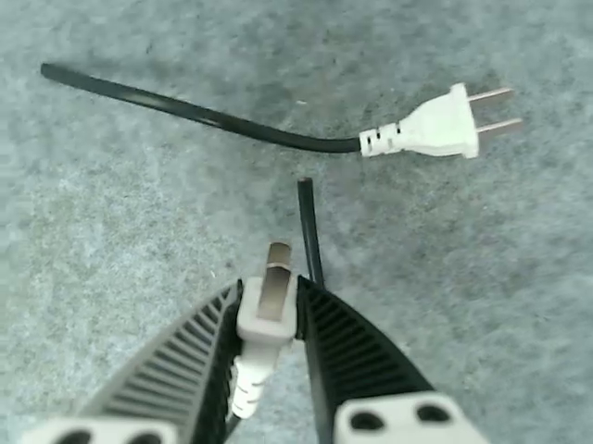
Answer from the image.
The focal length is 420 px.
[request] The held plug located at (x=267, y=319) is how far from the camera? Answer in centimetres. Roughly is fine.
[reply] The held plug located at (x=267, y=319) sits about 11 cm away.
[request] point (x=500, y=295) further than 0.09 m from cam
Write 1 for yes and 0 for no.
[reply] 1
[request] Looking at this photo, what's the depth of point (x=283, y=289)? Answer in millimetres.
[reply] About 112 mm from the camera.
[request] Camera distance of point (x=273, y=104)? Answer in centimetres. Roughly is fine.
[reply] Around 16 cm.
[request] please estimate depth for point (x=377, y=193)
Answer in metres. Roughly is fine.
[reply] The depth is 0.16 m.
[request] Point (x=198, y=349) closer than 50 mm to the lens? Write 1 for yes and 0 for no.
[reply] 0
